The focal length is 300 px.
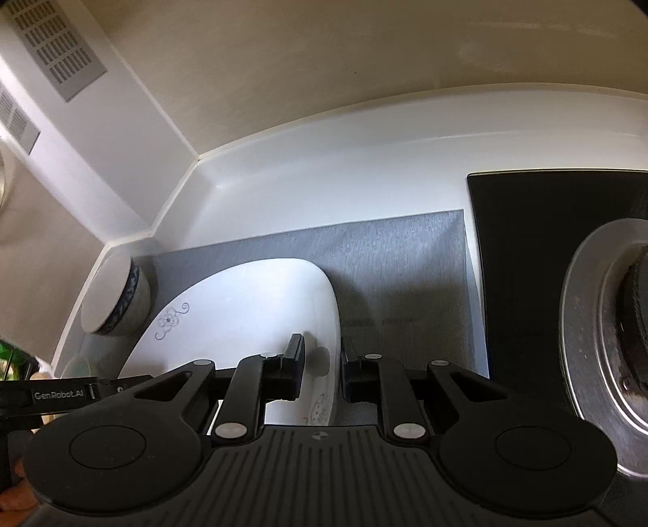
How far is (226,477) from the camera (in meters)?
0.042

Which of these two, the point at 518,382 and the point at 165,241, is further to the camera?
the point at 165,241

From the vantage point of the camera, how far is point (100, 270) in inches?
13.91

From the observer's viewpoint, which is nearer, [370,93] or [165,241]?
[370,93]

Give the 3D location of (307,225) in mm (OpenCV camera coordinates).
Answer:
(-13, -46, 325)

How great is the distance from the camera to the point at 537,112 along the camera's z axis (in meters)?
0.266

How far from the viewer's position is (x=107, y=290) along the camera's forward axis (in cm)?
31.1

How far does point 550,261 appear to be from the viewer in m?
0.190

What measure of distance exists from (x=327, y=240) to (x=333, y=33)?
0.767 ft

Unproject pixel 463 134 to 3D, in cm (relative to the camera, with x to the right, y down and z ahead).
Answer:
(17.3, -16.0, 31.4)

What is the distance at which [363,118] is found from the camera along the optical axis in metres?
0.343

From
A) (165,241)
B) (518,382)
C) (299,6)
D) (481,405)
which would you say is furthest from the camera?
(165,241)

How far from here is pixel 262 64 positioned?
0.304 meters

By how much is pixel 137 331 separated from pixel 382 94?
0.423 m

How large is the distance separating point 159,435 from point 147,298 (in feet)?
1.114

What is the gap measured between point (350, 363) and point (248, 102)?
37.2 centimetres

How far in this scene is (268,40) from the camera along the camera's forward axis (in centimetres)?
27.6
